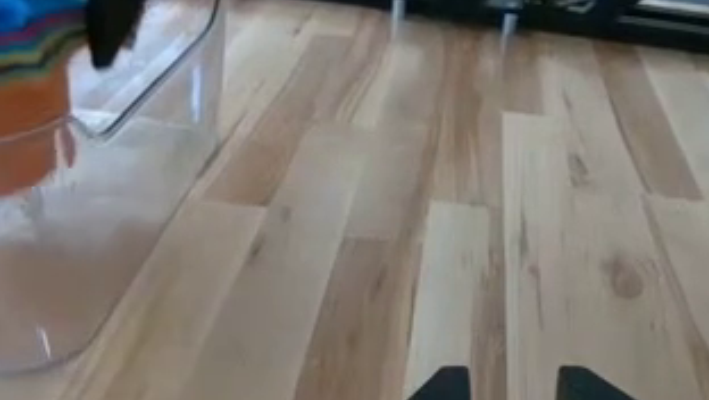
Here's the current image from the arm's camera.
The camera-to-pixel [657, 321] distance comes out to 13.8 in.
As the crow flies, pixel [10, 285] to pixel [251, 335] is 4.5 in.
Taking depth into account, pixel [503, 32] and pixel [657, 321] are 16.8 in apart.
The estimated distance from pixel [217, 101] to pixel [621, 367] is 13.3 in.
